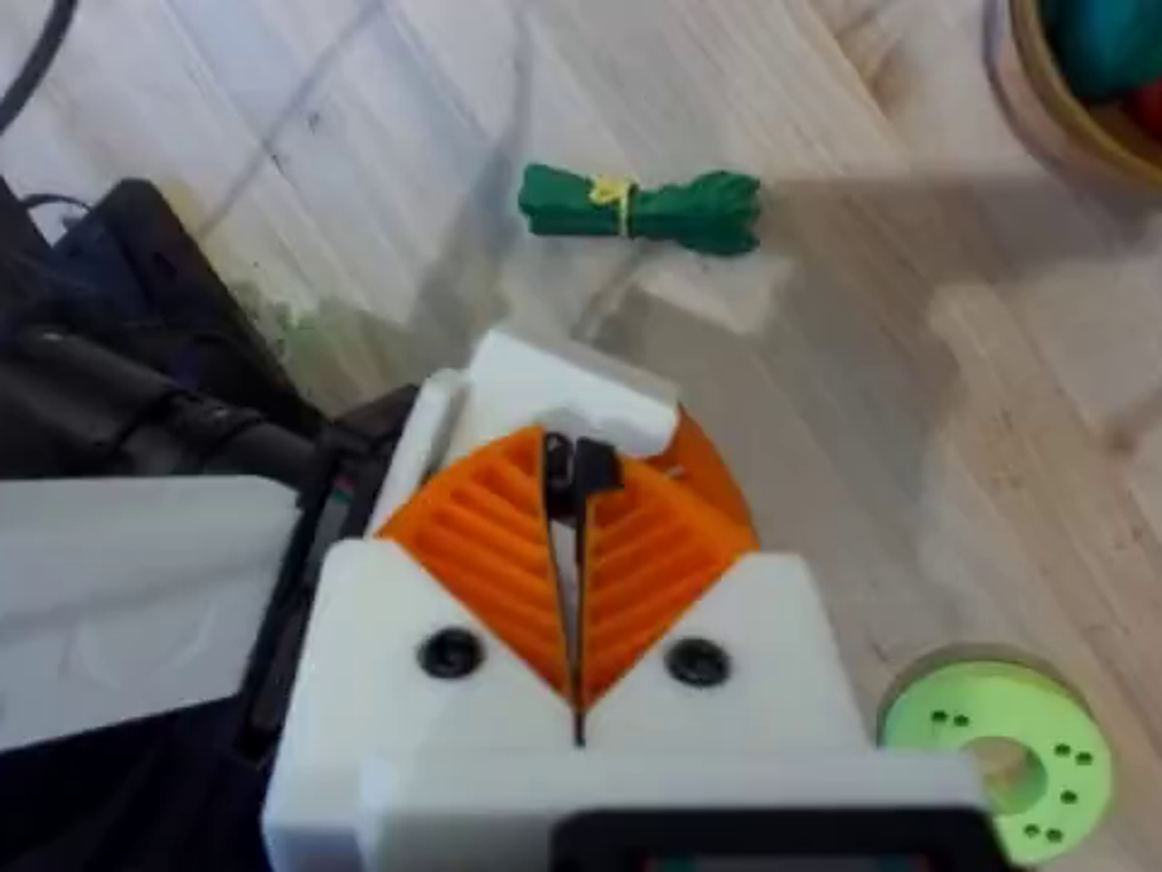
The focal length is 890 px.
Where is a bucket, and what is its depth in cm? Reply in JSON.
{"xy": [1083, 134], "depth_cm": 25.6}
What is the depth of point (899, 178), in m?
0.35
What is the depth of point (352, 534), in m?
0.22
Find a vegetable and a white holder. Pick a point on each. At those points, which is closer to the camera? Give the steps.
Vegetable: at (637, 207), depth ≈ 35.8 cm
White holder: at (548, 383), depth ≈ 21.4 cm
Depths: 21.4 < 35.8
Answer: white holder
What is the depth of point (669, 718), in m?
0.12
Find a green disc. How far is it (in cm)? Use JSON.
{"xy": [996, 742], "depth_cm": 38.0}
